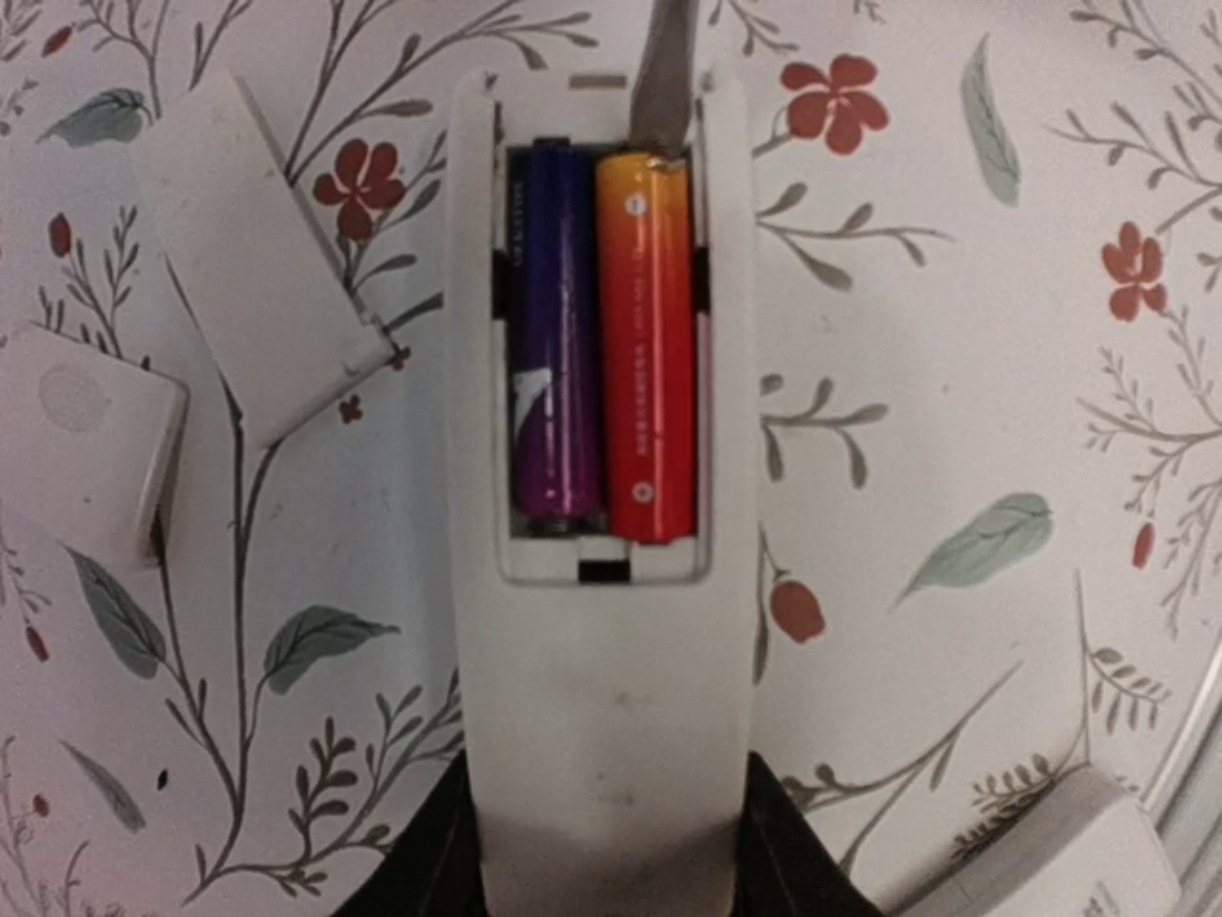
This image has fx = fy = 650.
real length of the purple-blue battery near <554, 237>?
~45 millimeters
The red-orange battery near <642, 190> length?
~44 millimeters
In this picture, how far from the camera is the purple-blue battery near <554, 237>?
~71 millimeters
In the real world, how wide is the red-orange battery near <642, 190>?
~10 millimeters
